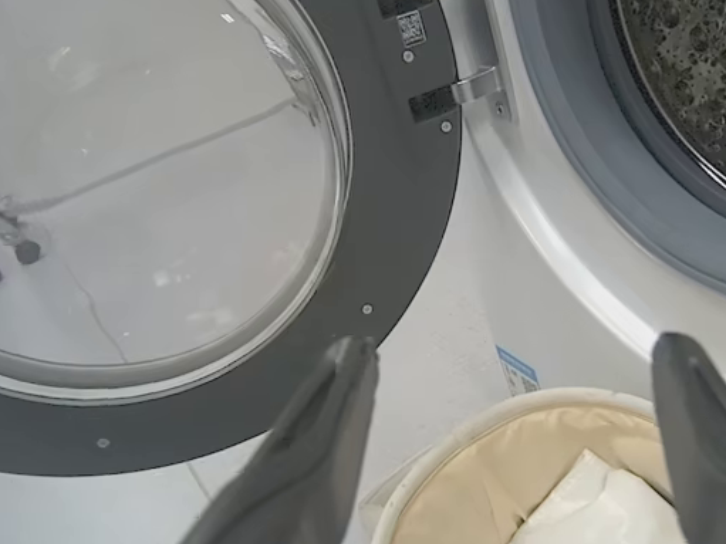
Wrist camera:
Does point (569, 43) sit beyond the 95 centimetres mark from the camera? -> no
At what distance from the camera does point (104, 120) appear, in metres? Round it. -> 0.45 metres
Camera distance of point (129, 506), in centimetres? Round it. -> 98 centimetres
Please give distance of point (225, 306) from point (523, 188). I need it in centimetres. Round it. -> 25 centimetres
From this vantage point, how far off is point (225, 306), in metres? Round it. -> 0.52 metres
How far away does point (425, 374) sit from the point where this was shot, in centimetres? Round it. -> 97 centimetres
